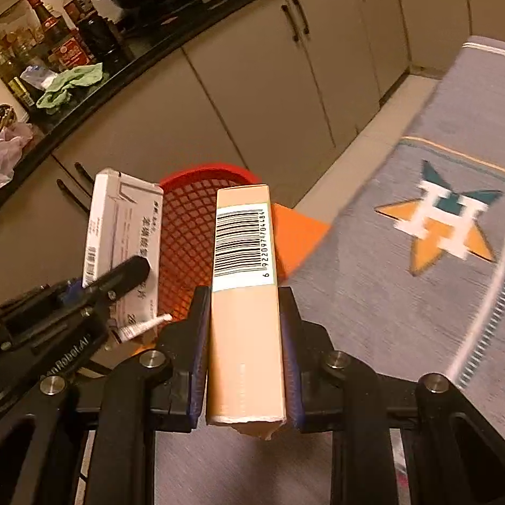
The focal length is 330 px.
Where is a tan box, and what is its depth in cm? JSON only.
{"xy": [243, 296], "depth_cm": 10.8}
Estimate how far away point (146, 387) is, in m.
0.070
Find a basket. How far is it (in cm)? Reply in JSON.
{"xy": [190, 230], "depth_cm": 43.2}
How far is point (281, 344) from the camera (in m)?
0.097
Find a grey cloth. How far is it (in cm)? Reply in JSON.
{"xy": [486, 172], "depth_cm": 22.7}
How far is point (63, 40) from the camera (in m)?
0.688
